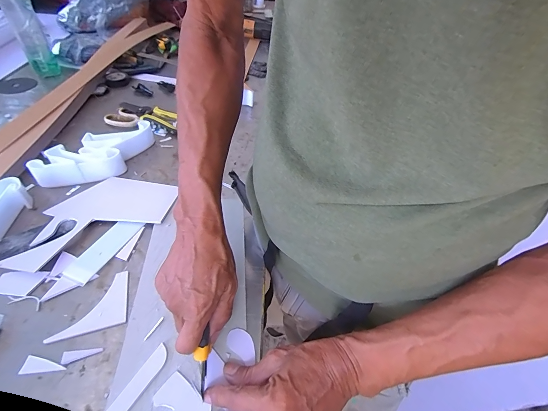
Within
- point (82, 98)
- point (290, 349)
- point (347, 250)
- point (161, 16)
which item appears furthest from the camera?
point (161, 16)

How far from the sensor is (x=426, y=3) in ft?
0.44

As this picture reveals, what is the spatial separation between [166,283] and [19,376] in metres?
0.18

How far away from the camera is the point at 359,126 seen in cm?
18.8

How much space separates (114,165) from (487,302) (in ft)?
1.84

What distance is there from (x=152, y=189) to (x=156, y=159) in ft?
0.33

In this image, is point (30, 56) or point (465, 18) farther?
point (30, 56)

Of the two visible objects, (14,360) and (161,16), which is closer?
(14,360)

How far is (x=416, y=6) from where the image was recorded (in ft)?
0.45

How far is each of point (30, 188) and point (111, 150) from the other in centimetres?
14.2

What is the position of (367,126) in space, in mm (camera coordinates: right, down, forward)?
(61, -52, 187)

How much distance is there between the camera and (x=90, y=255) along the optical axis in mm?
396

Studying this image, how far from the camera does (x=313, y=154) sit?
23.1 centimetres

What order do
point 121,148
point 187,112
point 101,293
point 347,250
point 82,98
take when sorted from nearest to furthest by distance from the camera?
point 347,250, point 187,112, point 101,293, point 121,148, point 82,98

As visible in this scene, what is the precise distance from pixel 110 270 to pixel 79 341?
0.301 feet

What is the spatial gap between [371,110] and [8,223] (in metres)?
0.52

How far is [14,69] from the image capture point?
773mm

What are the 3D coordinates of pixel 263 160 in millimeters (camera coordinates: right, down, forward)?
(-10, -42, 268)

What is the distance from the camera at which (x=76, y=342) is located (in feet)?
1.05

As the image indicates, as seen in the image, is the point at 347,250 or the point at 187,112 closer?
the point at 347,250

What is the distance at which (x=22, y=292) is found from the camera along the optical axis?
35.4 cm

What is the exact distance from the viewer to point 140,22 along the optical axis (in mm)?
1004

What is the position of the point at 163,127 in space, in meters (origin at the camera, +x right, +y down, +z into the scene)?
(-0.242, -0.170, 0.624)
